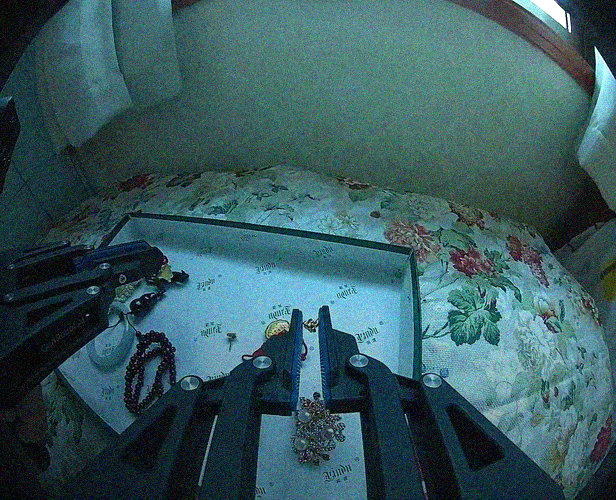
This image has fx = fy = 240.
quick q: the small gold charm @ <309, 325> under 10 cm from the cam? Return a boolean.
false
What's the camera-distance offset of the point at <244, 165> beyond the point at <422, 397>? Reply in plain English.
The depth gap between the point at <422, 397> and the farther point at <244, 165> is 37.4 cm.
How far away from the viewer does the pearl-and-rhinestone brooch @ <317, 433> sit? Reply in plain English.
Seen from the camera, the pearl-and-rhinestone brooch @ <317, 433> lies at a depth of 11.5 cm.
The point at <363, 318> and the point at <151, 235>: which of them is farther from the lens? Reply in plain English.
Of the two, the point at <363, 318> and the point at <151, 235>, the farther is the point at <151, 235>.
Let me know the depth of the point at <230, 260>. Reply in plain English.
From the viewpoint of this photo, the point at <230, 260> is 22.6 cm away.
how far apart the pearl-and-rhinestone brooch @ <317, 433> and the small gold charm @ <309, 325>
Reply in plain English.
The distance from the pearl-and-rhinestone brooch @ <317, 433> to the small gold charm @ <309, 325> is 8.6 cm.
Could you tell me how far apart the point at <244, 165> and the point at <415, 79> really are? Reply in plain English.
The distance of the point at <244, 165> from the point at <415, 79> is about 35.6 cm.
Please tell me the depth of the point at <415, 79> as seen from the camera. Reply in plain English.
From the viewpoint of this photo, the point at <415, 79> is 26.4 cm away.
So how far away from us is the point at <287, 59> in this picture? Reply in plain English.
In camera coordinates, the point at <287, 59> has a depth of 27.6 cm.
